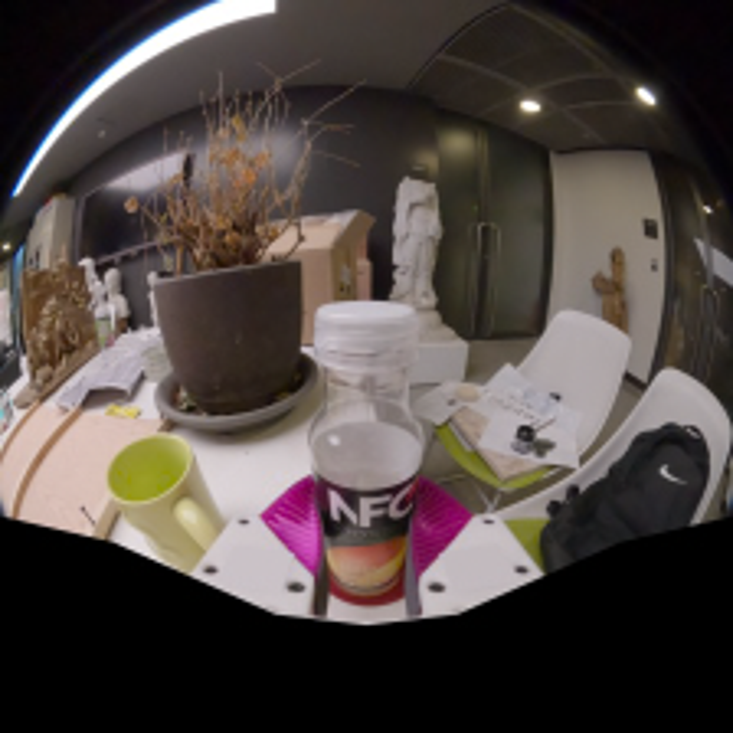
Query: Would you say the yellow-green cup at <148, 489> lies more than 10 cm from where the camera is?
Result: Yes.
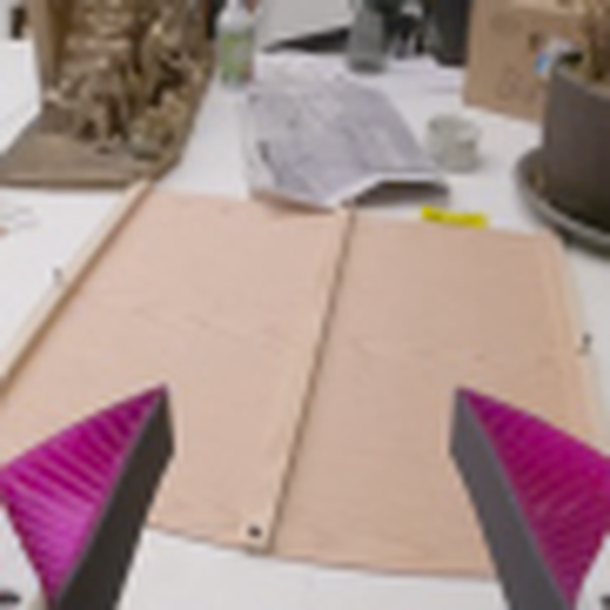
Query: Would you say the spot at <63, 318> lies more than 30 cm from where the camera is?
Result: Yes.
